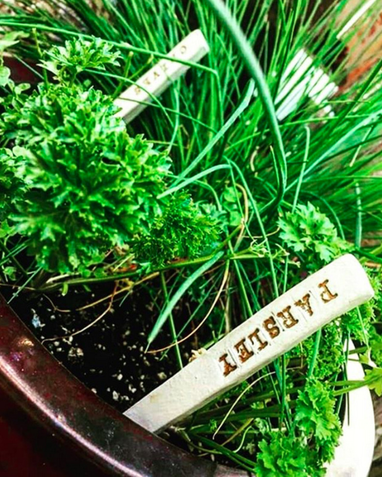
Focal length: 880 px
Q1. Report the depth value at the plant label stick @ (x=257, y=342). [centimetres]
A1. 35

Q2. I'm trying to figure out if the spot at pixel (x=137, y=197) or the spot at pixel (x=319, y=259) is closer to the camera. Which?
A2. spot at pixel (x=137, y=197)

Q3. Please tell me whether the spot at pixel (x=90, y=52) or the spot at pixel (x=117, y=371) is farther from the camera.
A3. spot at pixel (x=117, y=371)

Q4. How distant is the spot at pixel (x=90, y=52) from the plant label stick @ (x=257, y=342) (centimetres)?
A4. 14

